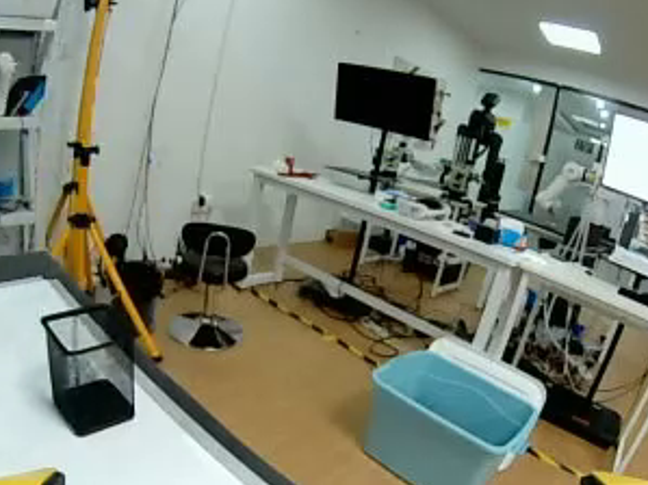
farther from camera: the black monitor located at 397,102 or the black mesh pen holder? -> black monitor
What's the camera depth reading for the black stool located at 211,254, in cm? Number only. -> 188.5
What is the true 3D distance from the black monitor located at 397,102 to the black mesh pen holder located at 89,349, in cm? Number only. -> 231.8
